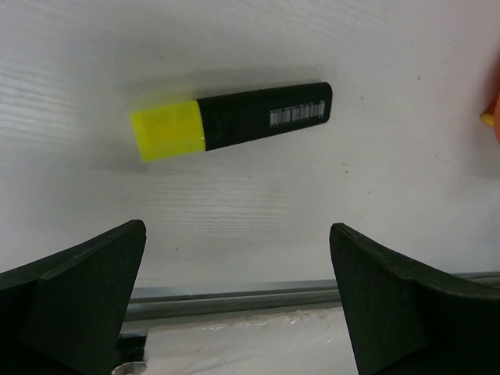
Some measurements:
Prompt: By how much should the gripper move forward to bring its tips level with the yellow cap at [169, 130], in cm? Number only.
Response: 3.2

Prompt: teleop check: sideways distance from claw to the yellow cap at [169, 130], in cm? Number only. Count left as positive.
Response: 3.1

